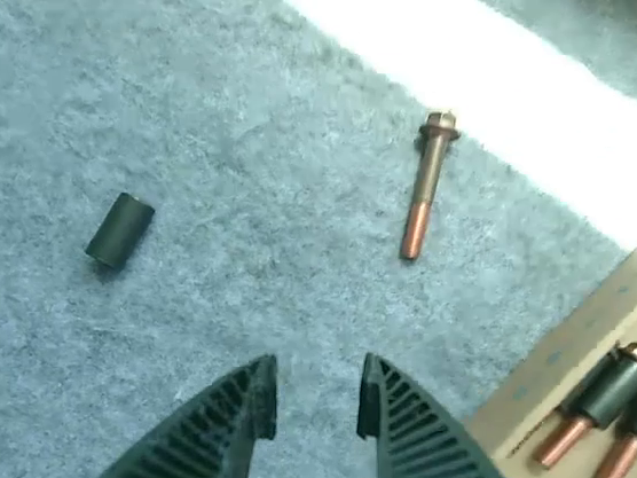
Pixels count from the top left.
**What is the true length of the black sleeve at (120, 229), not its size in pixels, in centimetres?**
I make the black sleeve at (120, 229) about 3.3 centimetres.

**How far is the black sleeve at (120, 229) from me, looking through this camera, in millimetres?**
I'd estimate 238 millimetres.

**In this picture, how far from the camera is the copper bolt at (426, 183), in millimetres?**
It's about 254 millimetres away.

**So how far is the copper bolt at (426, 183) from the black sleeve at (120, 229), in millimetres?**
About 147 millimetres.

